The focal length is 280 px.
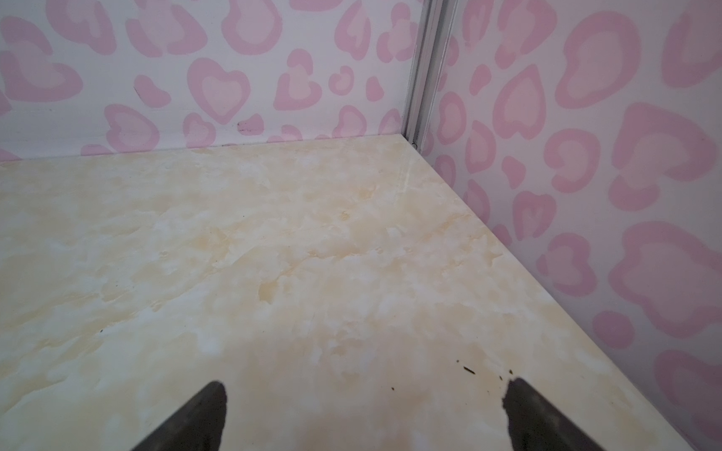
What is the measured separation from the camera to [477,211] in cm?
41.3

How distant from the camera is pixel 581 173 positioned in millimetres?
277

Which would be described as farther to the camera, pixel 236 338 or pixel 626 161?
pixel 626 161

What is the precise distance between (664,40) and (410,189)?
23.5 cm

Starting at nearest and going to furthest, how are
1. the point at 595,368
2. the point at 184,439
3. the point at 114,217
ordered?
the point at 184,439 → the point at 595,368 → the point at 114,217

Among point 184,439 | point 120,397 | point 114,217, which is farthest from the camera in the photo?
point 114,217

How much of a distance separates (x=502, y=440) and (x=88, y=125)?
20.45 inches

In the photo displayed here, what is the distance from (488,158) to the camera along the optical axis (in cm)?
38.0

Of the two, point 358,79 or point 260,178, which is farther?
point 358,79

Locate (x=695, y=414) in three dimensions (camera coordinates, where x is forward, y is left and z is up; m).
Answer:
(0.219, -0.270, -0.142)

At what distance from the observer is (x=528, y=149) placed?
1.069 feet

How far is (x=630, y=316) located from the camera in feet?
0.831

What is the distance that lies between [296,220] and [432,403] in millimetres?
196

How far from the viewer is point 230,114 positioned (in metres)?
0.402

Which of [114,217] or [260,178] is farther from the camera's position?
[260,178]

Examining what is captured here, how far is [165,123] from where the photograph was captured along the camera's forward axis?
38.3cm

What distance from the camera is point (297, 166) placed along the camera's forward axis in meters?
0.369

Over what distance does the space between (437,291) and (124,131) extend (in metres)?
0.427

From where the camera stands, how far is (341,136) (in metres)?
0.479

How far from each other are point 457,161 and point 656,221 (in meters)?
0.245

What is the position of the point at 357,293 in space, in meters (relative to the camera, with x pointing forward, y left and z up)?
(0.236, 0.003, -0.053)

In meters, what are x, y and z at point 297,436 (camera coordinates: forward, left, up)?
(0.160, 0.036, -0.114)

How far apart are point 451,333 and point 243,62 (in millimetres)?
386
